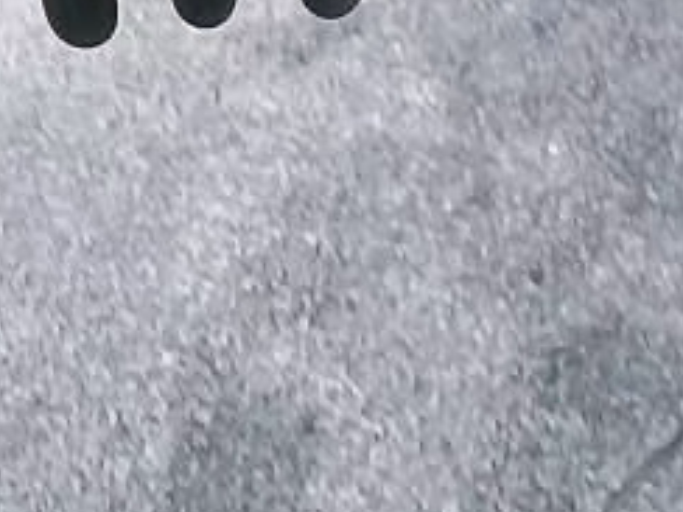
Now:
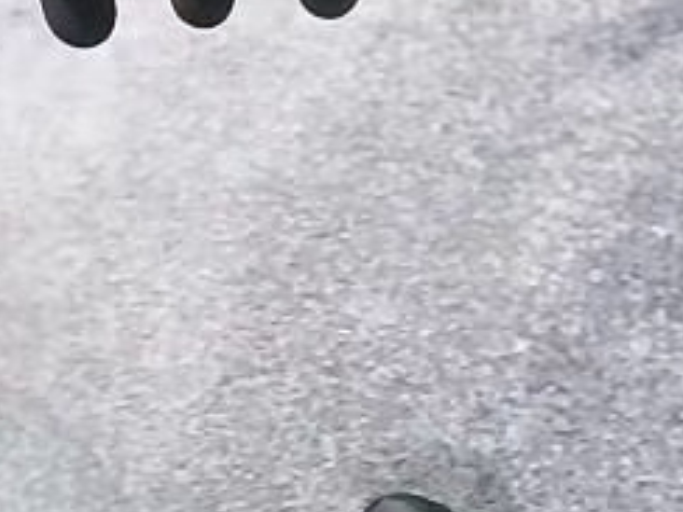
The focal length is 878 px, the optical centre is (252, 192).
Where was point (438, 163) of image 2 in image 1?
[100, 162]
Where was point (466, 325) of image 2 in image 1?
[113, 339]
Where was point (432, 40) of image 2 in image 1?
hidden
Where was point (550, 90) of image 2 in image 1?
[220, 90]
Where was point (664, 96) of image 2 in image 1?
[325, 102]
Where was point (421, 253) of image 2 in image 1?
[73, 260]
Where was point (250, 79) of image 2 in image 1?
out of view
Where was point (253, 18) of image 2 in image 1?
out of view
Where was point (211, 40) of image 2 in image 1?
out of view
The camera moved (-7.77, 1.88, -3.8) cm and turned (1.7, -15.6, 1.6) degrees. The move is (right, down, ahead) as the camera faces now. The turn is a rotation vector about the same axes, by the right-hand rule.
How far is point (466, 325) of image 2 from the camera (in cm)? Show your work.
Same point in image 1: (113, 339)
Lens distortion: small
Without the rotation = (113, 339) rotated by (-1.7, 15.6, -1.6) degrees = (358, 366)
Disparity in x = 358 - 466 = -108 px
Pixels from centre = 358 - 252 = 106 px
Depth = (focal length * move right - pixels from centre * move ahead) / disparity = (878 * (-7.77) - 106 * (-3.8)) / (-108) = (-6822.06 - (-402.8)) / (-108) = -6419.26 / (-108) = 59.4 cm
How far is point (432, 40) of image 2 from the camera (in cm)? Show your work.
Same point in image 1: hidden, so can't triangulate
Depth by eye: about 68.1 cm
